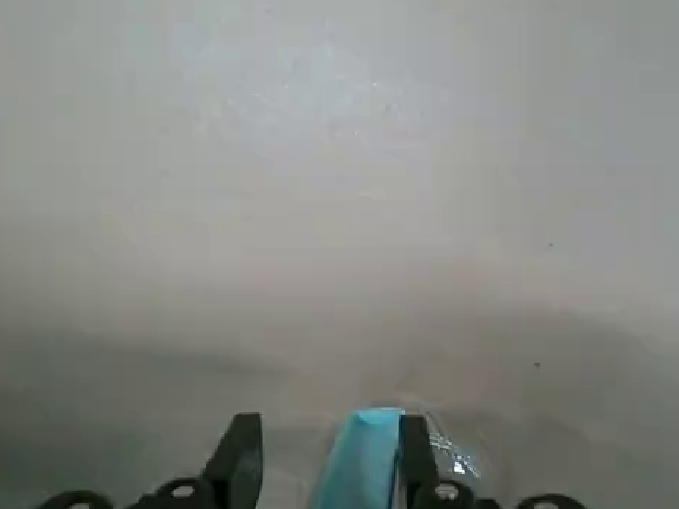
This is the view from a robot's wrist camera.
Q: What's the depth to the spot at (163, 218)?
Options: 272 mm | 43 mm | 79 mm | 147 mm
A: 272 mm
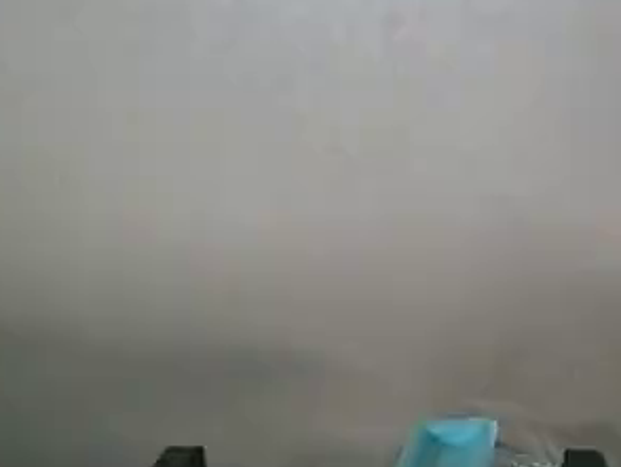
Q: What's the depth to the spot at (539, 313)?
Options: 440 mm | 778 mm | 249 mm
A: 249 mm
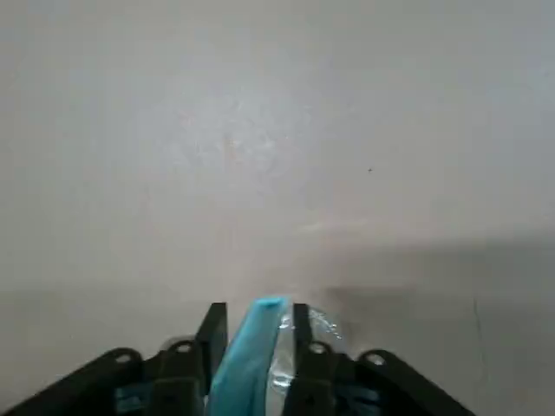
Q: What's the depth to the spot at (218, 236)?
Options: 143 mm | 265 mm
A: 265 mm
